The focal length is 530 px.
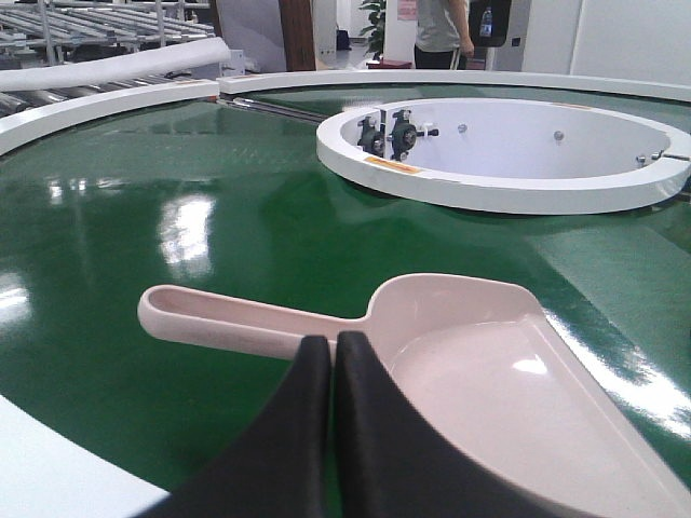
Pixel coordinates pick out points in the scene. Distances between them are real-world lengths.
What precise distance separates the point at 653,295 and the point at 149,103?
3.576 ft

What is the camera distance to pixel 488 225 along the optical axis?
1.988 ft

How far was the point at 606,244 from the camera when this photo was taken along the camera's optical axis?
0.559 meters

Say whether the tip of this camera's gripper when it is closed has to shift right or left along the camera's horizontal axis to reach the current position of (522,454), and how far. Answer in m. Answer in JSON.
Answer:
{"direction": "right", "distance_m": 0.107}

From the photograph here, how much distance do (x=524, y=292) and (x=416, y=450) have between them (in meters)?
0.371

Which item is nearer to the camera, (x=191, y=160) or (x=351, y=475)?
(x=351, y=475)

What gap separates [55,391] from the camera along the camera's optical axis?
35.0 centimetres

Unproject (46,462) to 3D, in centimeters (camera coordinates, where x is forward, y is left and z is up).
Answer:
(25.7, 13.4, -10.8)

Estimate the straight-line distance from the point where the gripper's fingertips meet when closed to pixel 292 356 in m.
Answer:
0.162

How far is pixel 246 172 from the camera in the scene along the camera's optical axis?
2.575ft

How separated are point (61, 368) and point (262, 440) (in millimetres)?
349

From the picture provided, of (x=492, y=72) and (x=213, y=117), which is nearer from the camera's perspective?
(x=213, y=117)

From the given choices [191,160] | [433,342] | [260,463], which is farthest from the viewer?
[191,160]

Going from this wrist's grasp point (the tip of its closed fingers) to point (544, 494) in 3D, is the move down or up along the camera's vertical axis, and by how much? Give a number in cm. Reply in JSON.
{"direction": "down", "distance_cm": 10.2}

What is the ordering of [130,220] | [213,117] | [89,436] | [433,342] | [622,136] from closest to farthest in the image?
[89,436] < [433,342] < [130,220] < [622,136] < [213,117]

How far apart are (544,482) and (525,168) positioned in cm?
95.3

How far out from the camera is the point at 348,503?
3.67 inches

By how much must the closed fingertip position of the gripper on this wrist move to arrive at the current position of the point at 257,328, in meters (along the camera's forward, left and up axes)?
(0.154, 0.037, -0.017)

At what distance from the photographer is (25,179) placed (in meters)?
0.740

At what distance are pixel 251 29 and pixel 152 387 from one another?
75.68 inches

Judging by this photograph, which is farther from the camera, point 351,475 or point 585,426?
point 585,426

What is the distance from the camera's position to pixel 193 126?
41.54 inches

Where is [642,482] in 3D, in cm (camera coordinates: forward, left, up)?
(28.0, -16.5, -12.9)

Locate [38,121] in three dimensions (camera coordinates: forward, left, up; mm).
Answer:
(938, 506, 202)

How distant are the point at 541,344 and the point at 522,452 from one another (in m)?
0.111

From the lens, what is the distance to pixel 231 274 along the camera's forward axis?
0.497 meters

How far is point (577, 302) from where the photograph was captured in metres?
0.452
